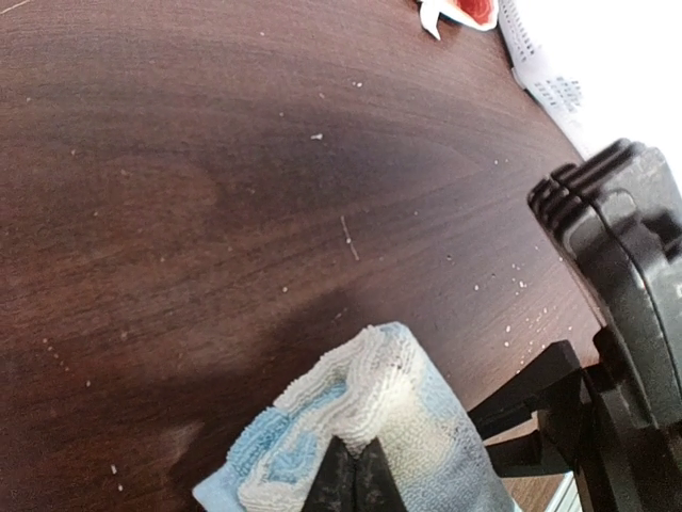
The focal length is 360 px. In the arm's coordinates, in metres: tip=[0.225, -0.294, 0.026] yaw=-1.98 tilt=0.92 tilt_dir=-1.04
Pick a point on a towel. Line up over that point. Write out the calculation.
Towel: at (375, 386)
Where the gripper would land: (308, 437)
Gap right in the picture: about -0.001 m
Gap up in the picture: about 0.020 m
Picture right, in the arm's axes = (cos(yaw), sin(yaw)) = (cos(-1.98), sin(-1.98)) = (-0.398, -0.917)
Picture up, in the arm's axes = (-sin(yaw), cos(yaw)) = (0.917, -0.398)
Move = gap right * picture right + gap up * picture up = -0.001 * (-0.398, -0.917) + 0.020 * (0.917, -0.398) = (0.019, -0.007) m
Target = tip + move = (0.225, -0.294) + (0.019, -0.007) = (0.244, -0.301) m
Distance to move = sqrt(0.019^2 + (-0.007)^2) = 0.02025 m
Lined up before the move (within 0.02 m)? 0.02025 >= 0.02, so no
